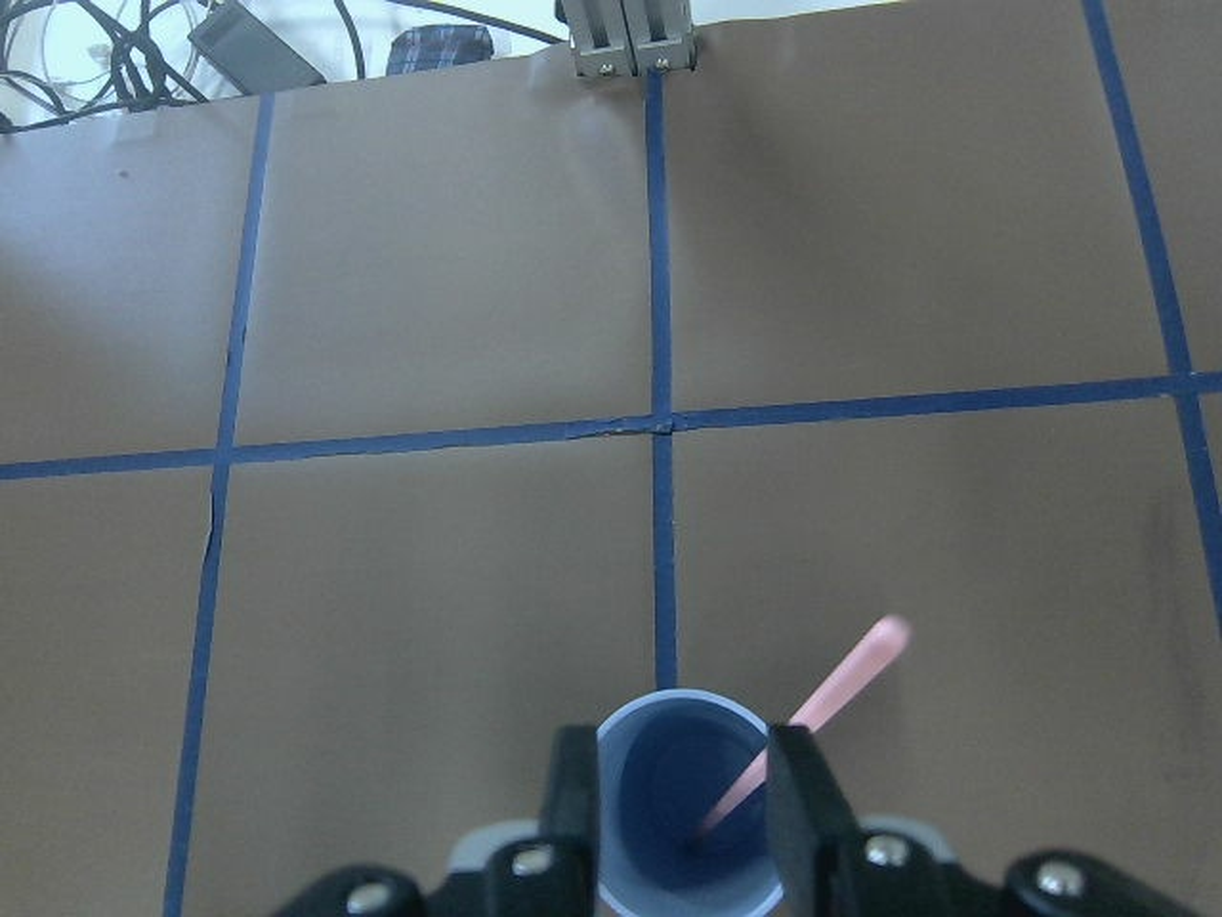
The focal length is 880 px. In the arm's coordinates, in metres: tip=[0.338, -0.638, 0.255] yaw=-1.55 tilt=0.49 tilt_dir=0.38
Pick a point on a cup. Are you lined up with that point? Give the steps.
Cup: pixel (673, 746)
Where the gripper would land: (743, 789)
Gap right in the picture: about -0.034 m
Gap up in the picture: about 0.019 m
Picture right, in the arm's axes = (cos(yaw), sin(yaw)) = (cos(-1.55), sin(-1.55)) = (0.021, -1.000)
Picture up, in the arm's axes = (-sin(yaw), cos(yaw)) = (1.000, 0.021)
Move = gap right * picture right + gap up * picture up = -0.034 * (0.021, -1.000) + 0.019 * (1.000, 0.021) = (0.018, 0.034) m
Target = tip + move = (0.338, -0.638) + (0.018, 0.034) = (0.356, -0.604) m
Length of the move = sqrt(0.018^2 + 0.034^2) = 0.038 m
Lined up (within 0.02 m)? 0.038 >= 0.02, so no
